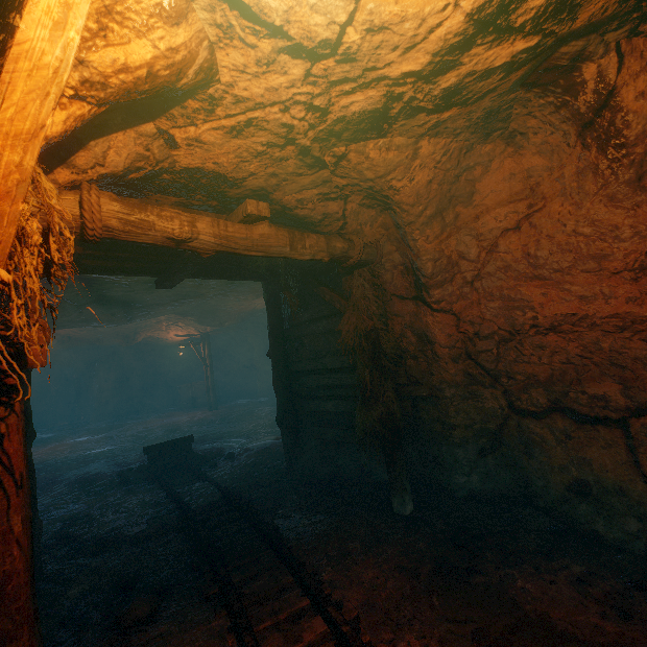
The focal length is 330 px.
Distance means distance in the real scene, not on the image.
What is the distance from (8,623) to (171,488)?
194 inches

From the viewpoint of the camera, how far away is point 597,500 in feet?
12.1

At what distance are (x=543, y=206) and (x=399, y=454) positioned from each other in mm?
3743

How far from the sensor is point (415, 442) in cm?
573

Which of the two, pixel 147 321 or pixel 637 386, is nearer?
pixel 637 386

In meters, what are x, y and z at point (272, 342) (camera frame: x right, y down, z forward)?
(-1.06, 0.40, 6.98)

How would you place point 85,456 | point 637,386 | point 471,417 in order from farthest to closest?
point 85,456
point 471,417
point 637,386

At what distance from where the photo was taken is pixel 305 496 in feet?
19.4

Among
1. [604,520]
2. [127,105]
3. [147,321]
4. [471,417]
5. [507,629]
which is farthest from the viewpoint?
[147,321]

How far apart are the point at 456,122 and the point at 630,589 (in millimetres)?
4667

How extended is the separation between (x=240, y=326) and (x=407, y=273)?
17.7 m

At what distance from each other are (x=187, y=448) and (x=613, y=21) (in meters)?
9.99

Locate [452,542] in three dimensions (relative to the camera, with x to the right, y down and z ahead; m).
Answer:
(1.56, 2.66, 4.07)

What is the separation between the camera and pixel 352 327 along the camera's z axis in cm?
511

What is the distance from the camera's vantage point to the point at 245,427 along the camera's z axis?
1302cm

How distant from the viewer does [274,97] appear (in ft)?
8.92

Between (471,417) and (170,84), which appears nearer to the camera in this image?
(170,84)

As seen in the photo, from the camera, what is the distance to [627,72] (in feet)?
9.07

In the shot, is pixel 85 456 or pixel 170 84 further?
pixel 85 456

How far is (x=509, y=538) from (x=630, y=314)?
285 centimetres

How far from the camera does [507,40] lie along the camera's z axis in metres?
2.36

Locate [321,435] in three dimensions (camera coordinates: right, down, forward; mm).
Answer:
(-36, 2179, 6495)

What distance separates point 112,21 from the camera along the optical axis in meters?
1.75
